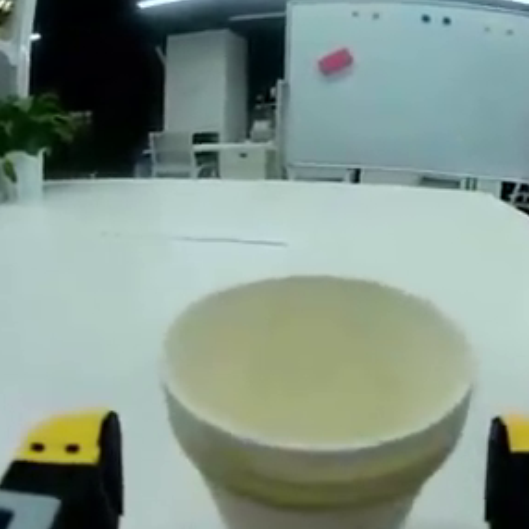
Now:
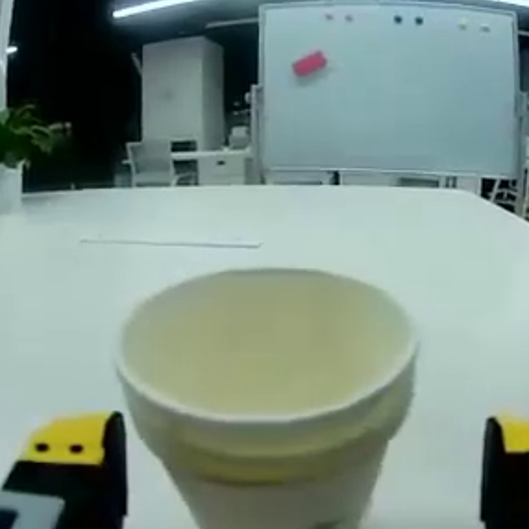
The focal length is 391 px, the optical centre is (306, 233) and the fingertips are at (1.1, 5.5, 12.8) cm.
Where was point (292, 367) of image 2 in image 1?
[338, 382]
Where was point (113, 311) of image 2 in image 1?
[138, 310]
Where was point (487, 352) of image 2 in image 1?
[510, 361]
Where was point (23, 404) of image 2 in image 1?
[37, 399]
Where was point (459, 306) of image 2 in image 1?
[484, 313]
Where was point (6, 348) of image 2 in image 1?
[23, 341]
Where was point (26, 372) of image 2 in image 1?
[43, 367]
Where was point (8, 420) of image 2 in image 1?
[18, 417]
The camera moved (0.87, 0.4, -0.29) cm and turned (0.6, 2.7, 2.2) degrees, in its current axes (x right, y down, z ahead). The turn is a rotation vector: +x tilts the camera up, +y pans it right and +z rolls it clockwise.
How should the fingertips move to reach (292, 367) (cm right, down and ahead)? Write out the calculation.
In image 1: (338, 382)
Lens distortion: too large to triangulate
Estimated depth ≈ 10.8 cm
Right of the camera ≈ -0.4 cm
Down from the camera ≈ 3.9 cm
From the fingertips = (right, down, depth) − fingertips = (-0.4, 3.9, 10.8) − (1.1, 5.5, 12.8) = (-1.5, -1.6, -2.0) cm
Between the fingers? maybe
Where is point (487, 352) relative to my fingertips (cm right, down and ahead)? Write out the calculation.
In image 1: (510, 361)
Lens distortion: too large to triangulate
Estimated depth ≈ 24.1 cm
Right of the camera ≈ 12.5 cm
Down from the camera ≈ 8.2 cm
From the fingertips = (right, down, depth) − fingertips = (12.5, 8.2, 24.1) − (1.1, 5.5, 12.8) = (11.4, 2.7, 11.3) cm
Between the fingers? no
